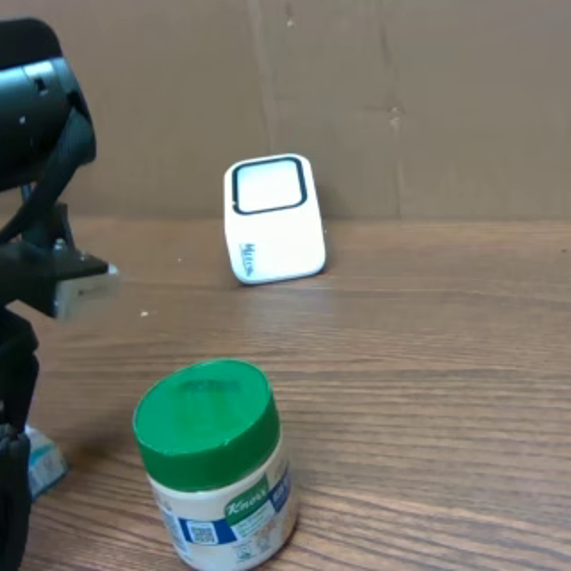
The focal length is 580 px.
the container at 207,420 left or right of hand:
left
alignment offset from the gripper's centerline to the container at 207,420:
60 mm left and 109 mm down
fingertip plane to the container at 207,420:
133 mm
